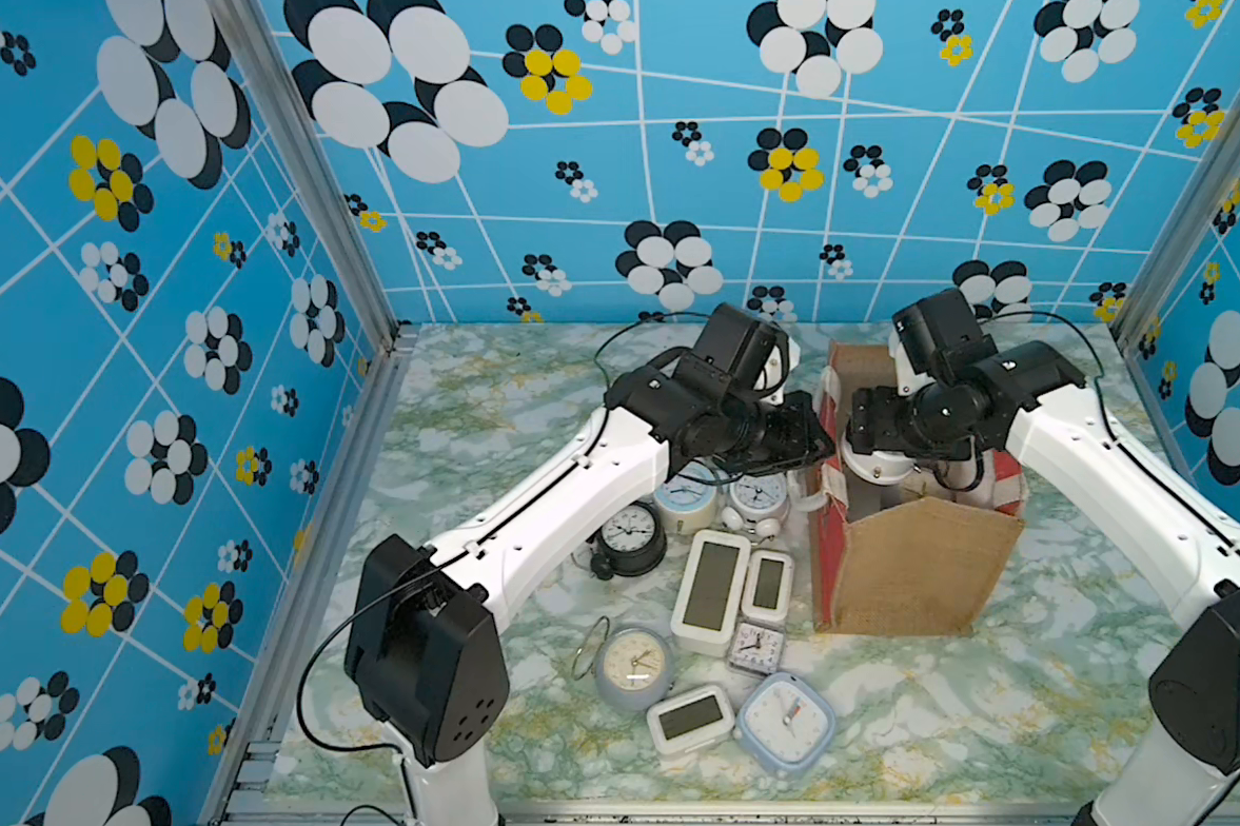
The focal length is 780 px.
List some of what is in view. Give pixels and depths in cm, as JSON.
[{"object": "small clear square clock", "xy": [754, 648], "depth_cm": 88.1}, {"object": "large white digital clock", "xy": [707, 613], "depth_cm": 89.1}, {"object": "small white digital clock", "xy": [767, 596], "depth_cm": 91.6}, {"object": "grey round clock wire handle", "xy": [631, 665], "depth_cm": 84.7}]
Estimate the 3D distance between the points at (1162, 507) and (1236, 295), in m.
0.684
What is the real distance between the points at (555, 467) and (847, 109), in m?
0.676
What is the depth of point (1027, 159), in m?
1.037
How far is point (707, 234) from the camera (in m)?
1.142
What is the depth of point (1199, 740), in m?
0.489
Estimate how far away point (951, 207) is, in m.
1.101
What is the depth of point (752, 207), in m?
1.099
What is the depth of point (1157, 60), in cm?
93.0
